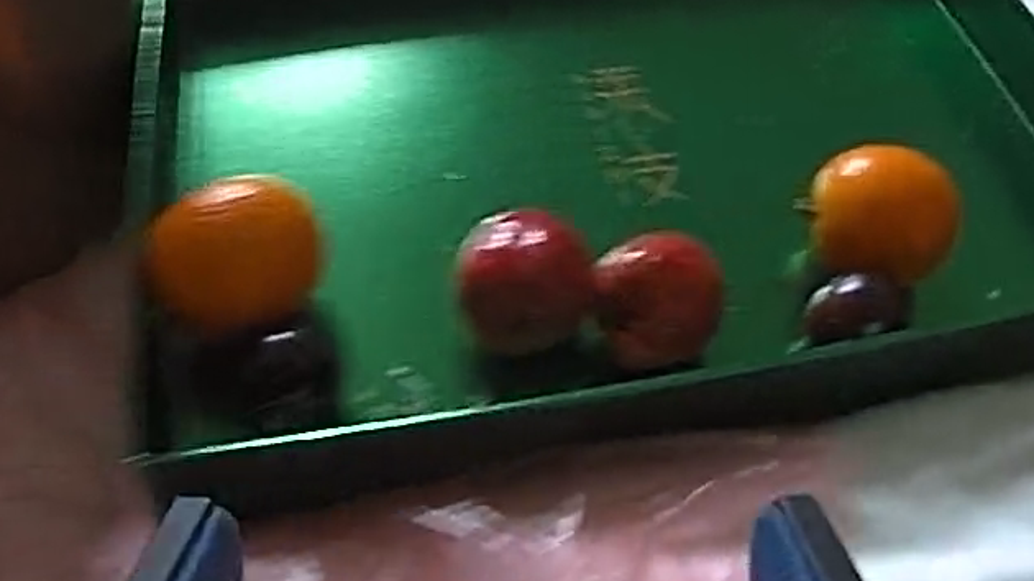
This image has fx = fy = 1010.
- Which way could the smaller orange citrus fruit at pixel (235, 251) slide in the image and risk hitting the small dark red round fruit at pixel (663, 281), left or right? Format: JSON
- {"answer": "right"}
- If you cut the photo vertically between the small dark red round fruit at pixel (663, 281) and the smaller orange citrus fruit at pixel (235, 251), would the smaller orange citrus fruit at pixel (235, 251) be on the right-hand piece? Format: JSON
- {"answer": "no"}
